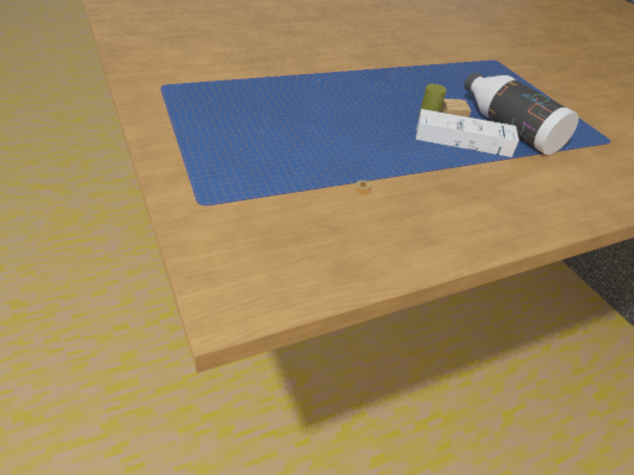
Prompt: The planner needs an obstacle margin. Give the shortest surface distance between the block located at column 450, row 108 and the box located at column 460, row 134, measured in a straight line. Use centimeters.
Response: 3.6

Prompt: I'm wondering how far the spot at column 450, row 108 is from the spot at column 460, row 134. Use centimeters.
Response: 8.0

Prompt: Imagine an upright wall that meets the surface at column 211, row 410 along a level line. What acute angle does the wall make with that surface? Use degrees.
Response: 90

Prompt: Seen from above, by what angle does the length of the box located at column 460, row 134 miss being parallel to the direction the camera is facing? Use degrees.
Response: 83

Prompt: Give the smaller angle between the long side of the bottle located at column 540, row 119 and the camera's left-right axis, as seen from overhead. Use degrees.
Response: 58

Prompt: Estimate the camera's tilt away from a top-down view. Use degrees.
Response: 48

